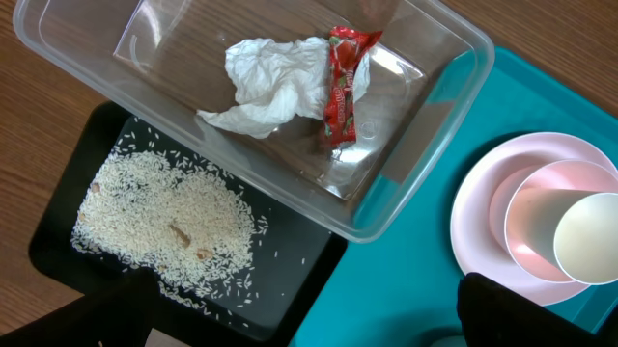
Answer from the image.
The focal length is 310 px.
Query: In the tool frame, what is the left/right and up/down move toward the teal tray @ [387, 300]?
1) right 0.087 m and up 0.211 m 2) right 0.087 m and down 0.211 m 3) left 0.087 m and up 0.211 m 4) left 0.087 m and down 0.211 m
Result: 2
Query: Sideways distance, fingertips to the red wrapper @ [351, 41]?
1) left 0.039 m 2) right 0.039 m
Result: 2
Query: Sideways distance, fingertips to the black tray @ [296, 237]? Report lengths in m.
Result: Left 0.015 m.
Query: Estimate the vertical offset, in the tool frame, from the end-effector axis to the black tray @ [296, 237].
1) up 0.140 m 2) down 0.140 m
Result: 2
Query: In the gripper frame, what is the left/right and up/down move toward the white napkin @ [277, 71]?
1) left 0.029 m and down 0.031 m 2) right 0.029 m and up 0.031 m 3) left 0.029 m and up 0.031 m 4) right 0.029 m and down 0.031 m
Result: 3
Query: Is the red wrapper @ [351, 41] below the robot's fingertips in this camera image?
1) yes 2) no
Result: 2
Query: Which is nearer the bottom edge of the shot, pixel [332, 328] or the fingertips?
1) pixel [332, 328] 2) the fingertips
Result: 1
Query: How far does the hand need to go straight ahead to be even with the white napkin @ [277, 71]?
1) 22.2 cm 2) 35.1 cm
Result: 1
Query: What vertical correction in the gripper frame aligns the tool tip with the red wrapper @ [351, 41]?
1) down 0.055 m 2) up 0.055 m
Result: 2
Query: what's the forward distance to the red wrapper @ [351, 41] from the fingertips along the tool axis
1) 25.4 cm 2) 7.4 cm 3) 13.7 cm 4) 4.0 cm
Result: 1
